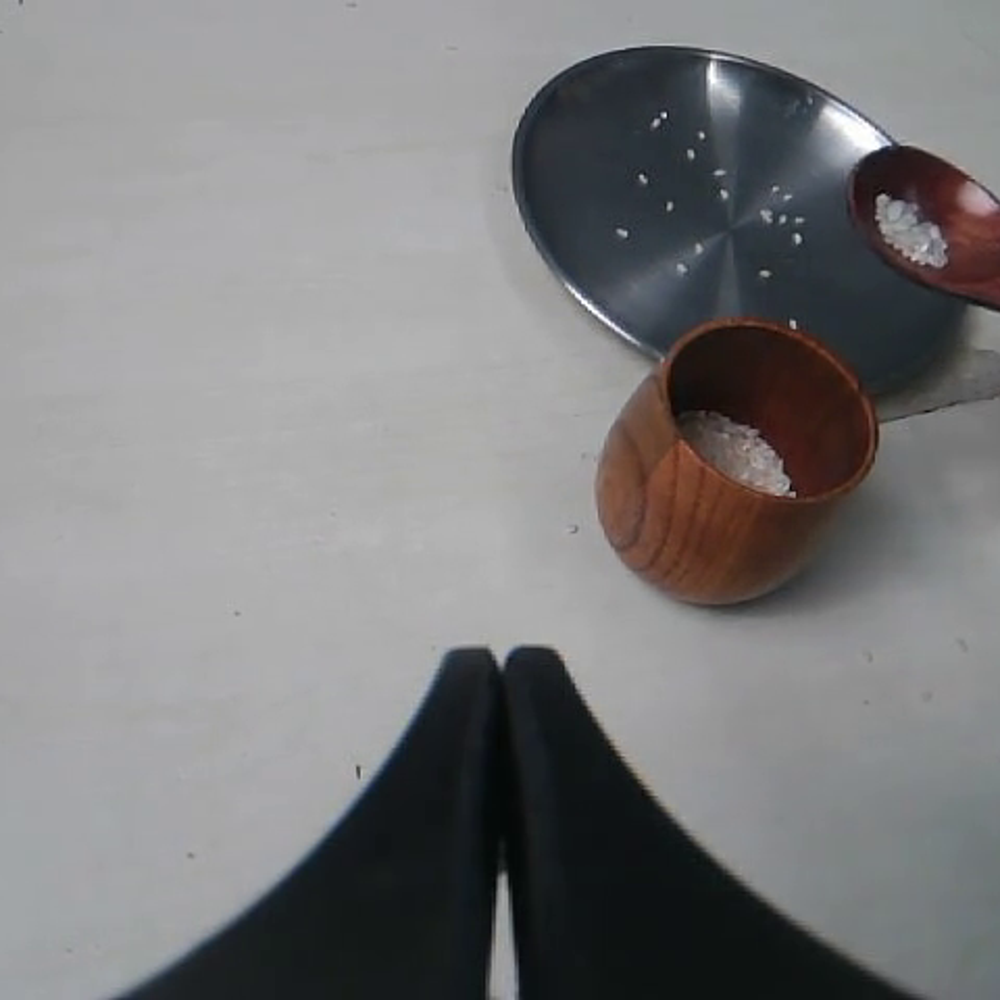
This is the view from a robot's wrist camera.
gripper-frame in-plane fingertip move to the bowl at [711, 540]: Right 6.3 cm, then down 5.7 cm
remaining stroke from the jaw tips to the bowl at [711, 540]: 17.1 cm
